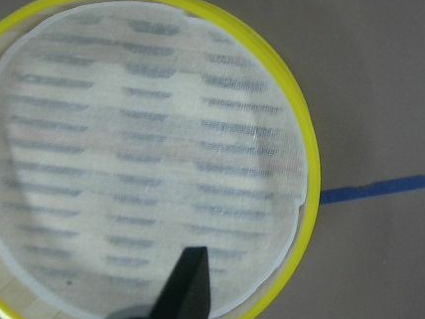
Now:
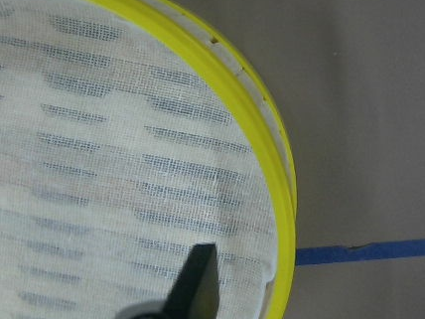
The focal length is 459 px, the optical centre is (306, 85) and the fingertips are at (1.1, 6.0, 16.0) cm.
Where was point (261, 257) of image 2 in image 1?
[293, 192]
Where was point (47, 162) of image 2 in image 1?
[128, 131]
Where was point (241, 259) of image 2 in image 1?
[277, 195]
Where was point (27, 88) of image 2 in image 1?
[112, 76]
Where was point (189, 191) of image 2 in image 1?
[235, 145]
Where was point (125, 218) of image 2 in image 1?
[189, 169]
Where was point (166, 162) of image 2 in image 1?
[217, 124]
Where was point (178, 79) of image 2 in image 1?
[224, 60]
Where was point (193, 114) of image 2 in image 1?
[236, 86]
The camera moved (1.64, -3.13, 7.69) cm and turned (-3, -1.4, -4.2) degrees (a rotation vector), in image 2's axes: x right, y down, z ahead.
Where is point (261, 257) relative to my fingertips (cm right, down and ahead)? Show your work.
In image 1: (293, 192)
Lens distortion: small
Corrected for the turn = (293, 192) rotated by (3, 1.4, 4.2) degrees = (297, 166)
Shift in y = 166 - 257 = -91 px
Pixels from centre = 166 - 85 = 81 px
Depth = (focal length * move down - pixels from centre * move ahead) / shift = (459 * (-3.13) - 81 * 7.69) / (-91) = (-1436.67 - 622.89) / (-91) = -2059.56 / (-91) = 22.6 cm
Right of the camera = (x - centre x) * depth / focal length = (261 - 306) * 22.6 / 459 = -2.2 cm
Down from the camera = (y - centre y) * depth / focal length = (257 - 85) * 22.6 / 459 = 8.5 cm
Offset = (right, down, depth) - fingertips = (-2.2, 8.5, 22.6) - (1.1, 6.0, 16.0) = (-3.3, 2.5, 6.6) cm
Between the fingers? no
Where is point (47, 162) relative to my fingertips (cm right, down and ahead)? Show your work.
In image 1: (128, 131)
Lens distortion: small
Corrected for the turn = (128, 131) rotated by (3, 1.4, 4.2) degrees = (139, 94)
Shift in x = 139 - 47 = 92 px
Pixels from centre = 139 - 306 = -167 px
Depth = (focal length * move right - pixels from centre * move ahead) / shift = (459 * 1.64 - (-167) * 7.69) / 92 = (752.76 - (-1284.23)) / 92 = 2036.99 / 92 = 22.1 cm
Right of the camera = (x - centre x) * depth / focal length = (47 - 306) * 22.1 / 459 = -12.5 cm
Down from the camera = (y - centre y) * depth / focal length = (162 - 85) * 22.1 / 459 = 3.7 cm
Offset = (right, down, depth) - fingertips = (-12.5, 3.7, 22.1) - (1.1, 6.0, 16.0) = (-13.6, -2.3, 6.1) cm
Between the fingers? no
